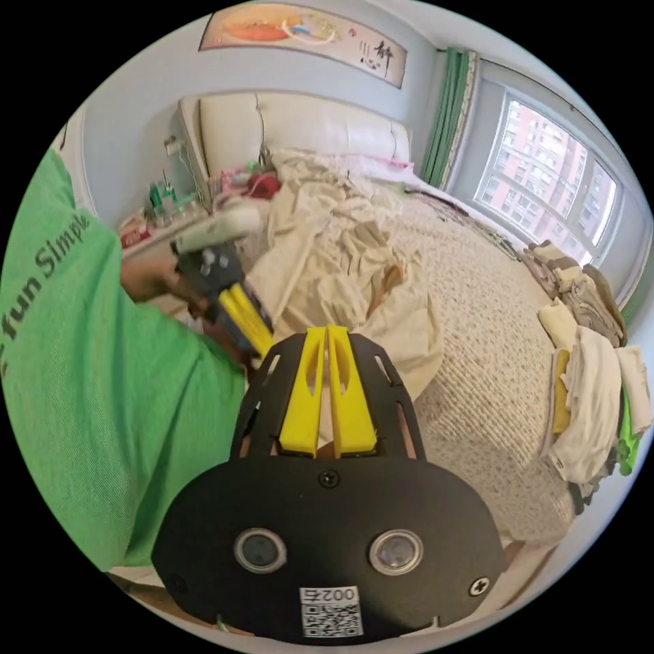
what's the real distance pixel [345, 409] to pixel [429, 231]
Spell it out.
thirty-four inches
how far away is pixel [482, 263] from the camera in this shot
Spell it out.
twenty-three inches
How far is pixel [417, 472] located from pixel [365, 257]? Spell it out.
nineteen inches
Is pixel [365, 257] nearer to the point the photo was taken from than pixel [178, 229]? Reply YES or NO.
YES
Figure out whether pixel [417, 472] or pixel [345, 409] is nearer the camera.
pixel [417, 472]
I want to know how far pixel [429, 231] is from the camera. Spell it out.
twenty-seven inches
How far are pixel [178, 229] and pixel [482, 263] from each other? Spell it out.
fifty-seven inches
